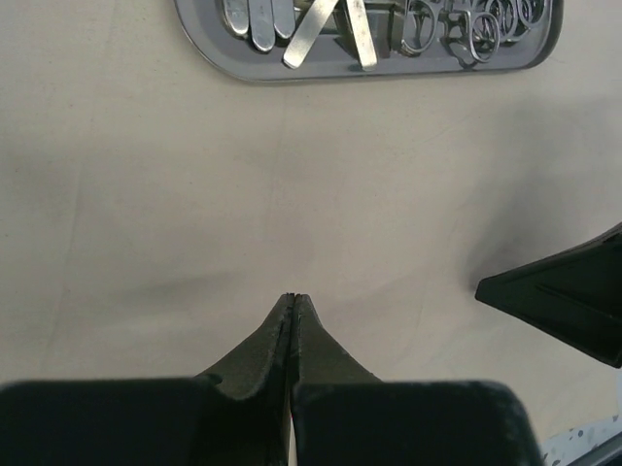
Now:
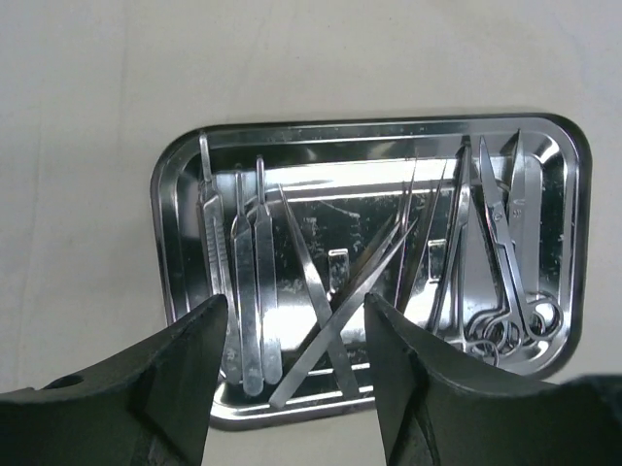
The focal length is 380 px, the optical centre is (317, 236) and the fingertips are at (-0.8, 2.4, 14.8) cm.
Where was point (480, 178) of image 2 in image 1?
out of view
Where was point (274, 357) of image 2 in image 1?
[286, 1]
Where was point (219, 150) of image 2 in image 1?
out of view
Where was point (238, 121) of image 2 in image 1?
out of view
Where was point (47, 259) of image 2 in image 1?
out of view
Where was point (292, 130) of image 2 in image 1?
out of view
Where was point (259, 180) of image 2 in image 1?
out of view
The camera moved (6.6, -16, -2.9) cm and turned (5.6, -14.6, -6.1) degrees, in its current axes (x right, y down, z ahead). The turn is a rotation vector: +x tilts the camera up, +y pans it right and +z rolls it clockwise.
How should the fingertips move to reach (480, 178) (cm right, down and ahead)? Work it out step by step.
Same point in image 1: out of view, so can't triangulate
Estimated depth ≈ 21.9 cm
Right of the camera = (x - centre x) × depth / focal length = (480 - 317) × 21.9 / 380 = 9.4 cm
Down from the camera = (y - centre y) × depth / focal length = (178 - 236) × 21.9 / 380 = -3.3 cm
From the fingertips = (right, down, depth) - fingertips = (9.4, -3.3, 21.9) - (-0.8, 2.4, 14.8) = (10.2, -5.7, 7.1) cm
Would closing now pinch that exact spot? no
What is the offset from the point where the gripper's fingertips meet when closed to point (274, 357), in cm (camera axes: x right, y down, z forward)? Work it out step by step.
Same point in image 1: (286, 1)
Lens distortion: small
Without the rotation = (286, 1) rotated by (-5.6, 14.6, 6.1) degrees = (405, 49)
Disparity in y = 49 - 357 = -308 px
Pixels from centre = 49 - 236 = -187 px
Depth = (focal length × move down - pixels from centre × move ahead) / disparity = (380 × (-16) - (-187) × (-2.9)) / (-308) = (-6080 - 542.3) / (-308) = -6622.3 / (-308) = 21.5 cm
Right of the camera = (x - centre x) × depth / focal length = (274 - 317) × 21.5 / 380 = -2.4 cm
Down from the camera = (y - centre y) × depth / focal length = (357 - 236) × 21.5 / 380 = 6.8 cm
From the fingertips = (right, down, depth) - fingertips = (-2.4, 6.8, 21.5) - (-0.8, 2.4, 14.8) = (-1.6, 4.4, 6.7) cm
Would closing now pinch that exact spot? no
